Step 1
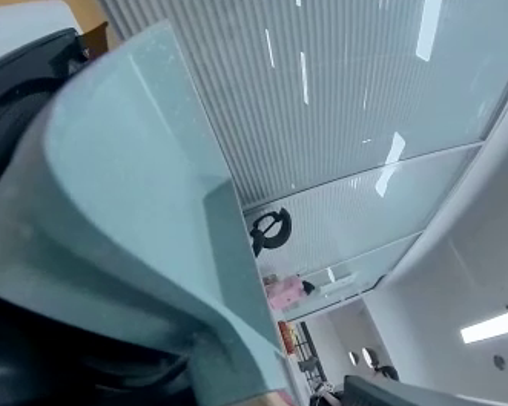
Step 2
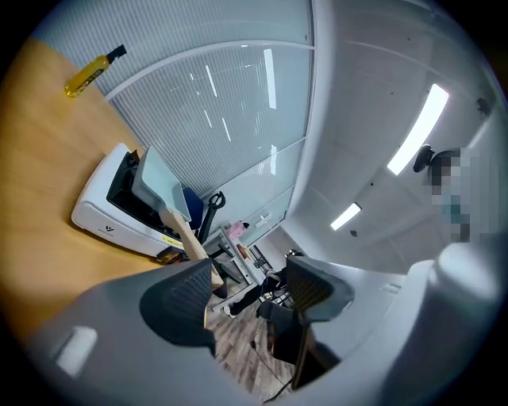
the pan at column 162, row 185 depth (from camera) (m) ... 0.3
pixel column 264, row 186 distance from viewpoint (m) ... 1.8
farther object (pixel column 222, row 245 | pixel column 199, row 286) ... pixel column 222, row 245
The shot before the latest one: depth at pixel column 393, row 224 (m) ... 1.6
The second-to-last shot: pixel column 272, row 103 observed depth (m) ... 0.8
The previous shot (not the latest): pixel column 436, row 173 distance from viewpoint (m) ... 1.2
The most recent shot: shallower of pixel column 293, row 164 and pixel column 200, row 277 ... pixel column 200, row 277
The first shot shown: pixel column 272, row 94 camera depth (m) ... 0.7
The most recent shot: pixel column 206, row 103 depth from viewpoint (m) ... 0.6
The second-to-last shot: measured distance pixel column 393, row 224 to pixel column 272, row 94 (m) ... 1.4
